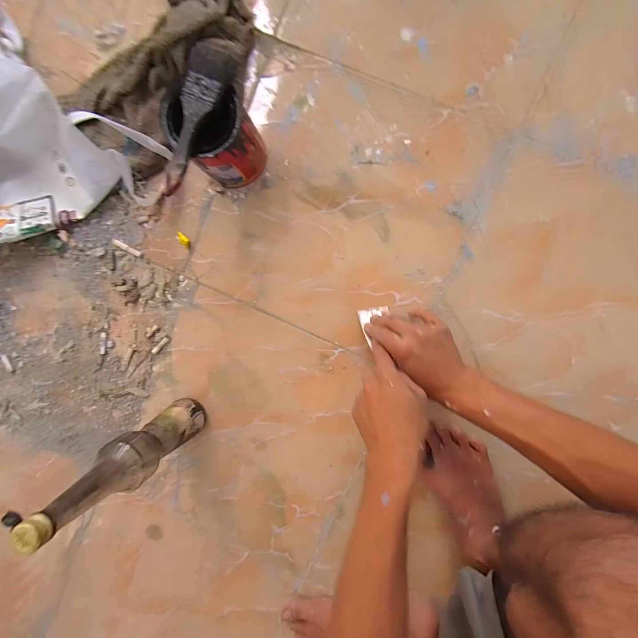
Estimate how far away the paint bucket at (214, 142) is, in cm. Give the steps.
Edge pixels: (166, 138), (262, 138)
Real size parallel to the image plane ≈ 13.8 cm
Size in the image = 262 - 166 = 96 px
Focal length ≈ 310 px
Distance from the camera = focal length · real size / size in the image = 310 · 13.8 / 96 = 44.6 cm
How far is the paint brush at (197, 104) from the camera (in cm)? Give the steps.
Edge pixels: (207, 39), (171, 194)
Real size parallel to the image plane ≈ 19.5 cm
Size in the image = √((207 - 171)² + (194 - 39)²) = 159 px
Distance from the camera = focal length · real size / size in the image = 310 · 19.5 / 159 = 38.0 cm
